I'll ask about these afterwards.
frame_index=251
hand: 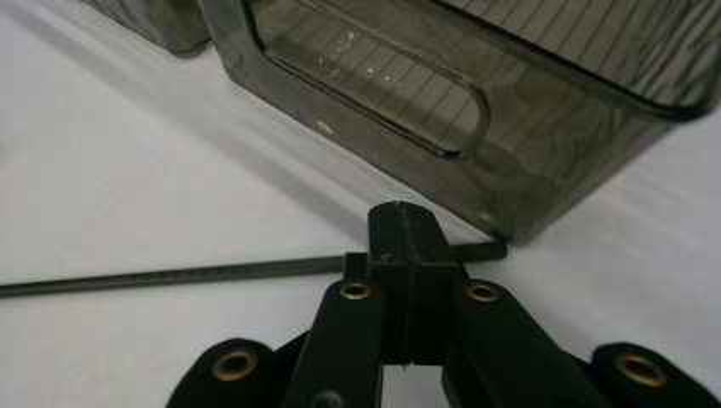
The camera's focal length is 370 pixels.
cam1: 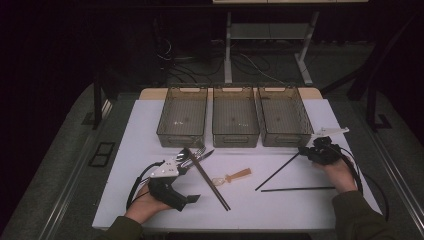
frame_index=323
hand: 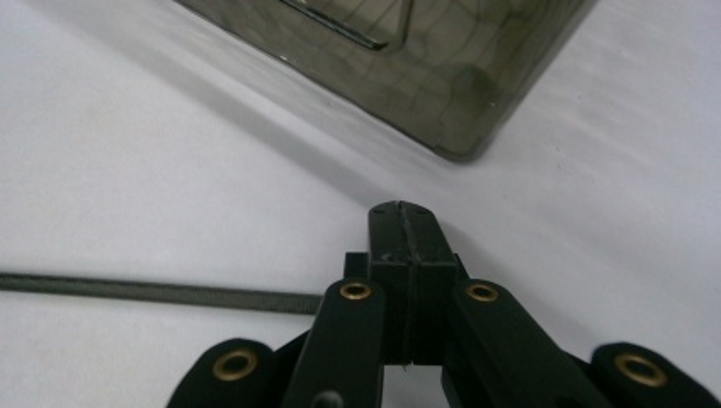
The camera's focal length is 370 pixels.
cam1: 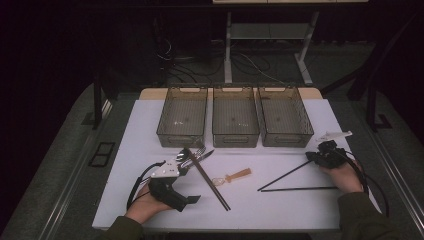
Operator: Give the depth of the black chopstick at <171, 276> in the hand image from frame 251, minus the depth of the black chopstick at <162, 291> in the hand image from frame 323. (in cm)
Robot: 2.5
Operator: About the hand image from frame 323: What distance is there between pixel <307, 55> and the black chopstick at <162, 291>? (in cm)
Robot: 8.5
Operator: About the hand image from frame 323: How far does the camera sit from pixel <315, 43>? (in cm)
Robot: 11.4
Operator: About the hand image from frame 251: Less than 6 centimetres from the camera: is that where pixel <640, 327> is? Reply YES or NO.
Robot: NO
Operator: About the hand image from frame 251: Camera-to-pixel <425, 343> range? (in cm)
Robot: 7.5
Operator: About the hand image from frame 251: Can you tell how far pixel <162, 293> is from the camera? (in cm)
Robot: 12.8
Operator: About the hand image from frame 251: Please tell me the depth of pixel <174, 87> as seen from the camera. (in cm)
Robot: 16.9
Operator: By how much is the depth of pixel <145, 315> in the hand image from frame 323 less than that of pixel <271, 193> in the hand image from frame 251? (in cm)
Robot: 4.3
